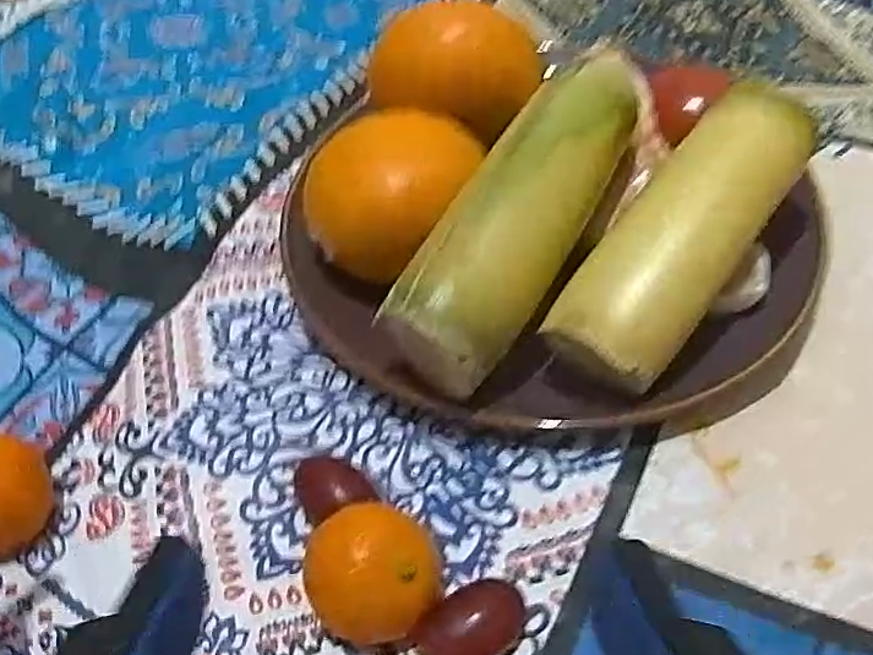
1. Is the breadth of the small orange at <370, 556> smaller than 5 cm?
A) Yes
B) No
A) Yes
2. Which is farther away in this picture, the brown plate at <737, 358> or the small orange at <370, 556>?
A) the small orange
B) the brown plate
B) the brown plate
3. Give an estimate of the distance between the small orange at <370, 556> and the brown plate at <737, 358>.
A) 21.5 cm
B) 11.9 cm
B) 11.9 cm
